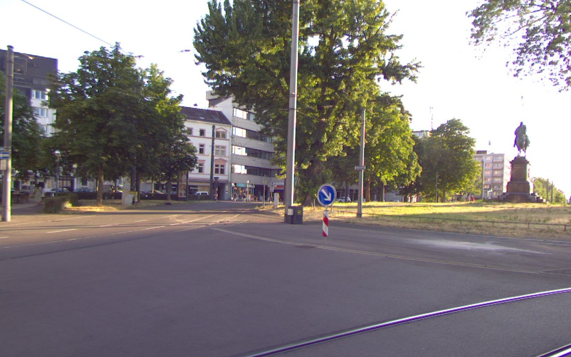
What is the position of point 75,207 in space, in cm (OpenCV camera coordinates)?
(-1354, 182, 2491)

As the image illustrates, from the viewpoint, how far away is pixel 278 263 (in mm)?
8112

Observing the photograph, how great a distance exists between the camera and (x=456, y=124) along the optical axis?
76738mm

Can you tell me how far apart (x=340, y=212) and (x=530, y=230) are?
11.1 m

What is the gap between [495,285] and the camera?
7252 mm

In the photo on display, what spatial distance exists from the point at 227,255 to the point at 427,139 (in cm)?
7722

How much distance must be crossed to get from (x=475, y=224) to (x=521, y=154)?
39.7 metres

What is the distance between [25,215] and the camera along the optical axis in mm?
19369

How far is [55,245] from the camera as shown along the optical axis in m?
9.66

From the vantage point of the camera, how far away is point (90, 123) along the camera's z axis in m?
26.0

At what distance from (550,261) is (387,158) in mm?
40236

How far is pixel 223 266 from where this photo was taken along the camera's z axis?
25.1 feet

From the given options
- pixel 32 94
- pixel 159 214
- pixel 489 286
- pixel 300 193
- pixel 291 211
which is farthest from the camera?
pixel 32 94

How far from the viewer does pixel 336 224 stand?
66.0 ft

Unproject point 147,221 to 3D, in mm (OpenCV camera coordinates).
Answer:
(-6400, 1900, 17972)

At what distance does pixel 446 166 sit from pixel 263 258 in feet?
241

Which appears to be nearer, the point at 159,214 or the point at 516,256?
the point at 516,256

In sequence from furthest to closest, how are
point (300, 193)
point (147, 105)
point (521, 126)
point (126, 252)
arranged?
point (521, 126) > point (300, 193) > point (147, 105) > point (126, 252)

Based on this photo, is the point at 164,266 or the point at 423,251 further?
the point at 423,251

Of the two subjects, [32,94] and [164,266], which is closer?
[164,266]

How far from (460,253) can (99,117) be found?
23.7 metres

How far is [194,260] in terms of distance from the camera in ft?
26.5

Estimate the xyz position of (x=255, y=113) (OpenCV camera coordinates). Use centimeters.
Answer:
(-272, -560, 3576)
